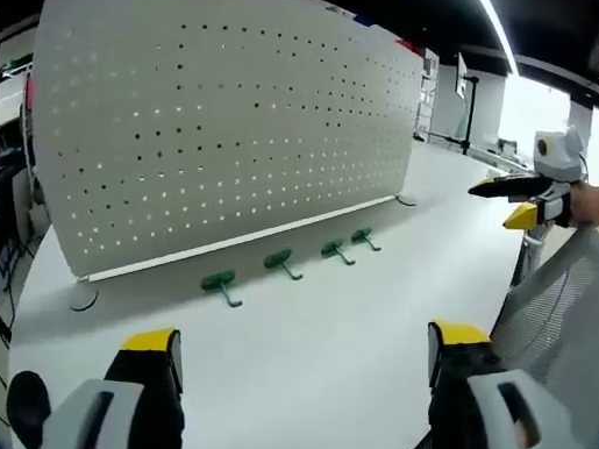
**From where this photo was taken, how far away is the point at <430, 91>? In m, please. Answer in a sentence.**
The distance between the lens and the point at <430, 91> is 3.662 metres.

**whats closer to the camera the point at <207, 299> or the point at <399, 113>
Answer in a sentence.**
The nearer to the camera, of the point at <207, 299> and the point at <399, 113>, is the point at <207, 299>.

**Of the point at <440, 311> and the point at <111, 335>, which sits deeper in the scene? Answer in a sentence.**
Of the point at <440, 311> and the point at <111, 335>, the camera is farther from the point at <440, 311>.

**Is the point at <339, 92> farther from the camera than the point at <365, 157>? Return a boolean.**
false

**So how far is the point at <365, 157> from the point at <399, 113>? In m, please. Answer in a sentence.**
The estimated distance from the point at <399, 113> to the point at <365, 157> is 0.141 metres.

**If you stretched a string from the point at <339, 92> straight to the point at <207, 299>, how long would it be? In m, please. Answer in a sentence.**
The point at <207, 299> lies at a distance from the point at <339, 92> of about 0.362 metres.

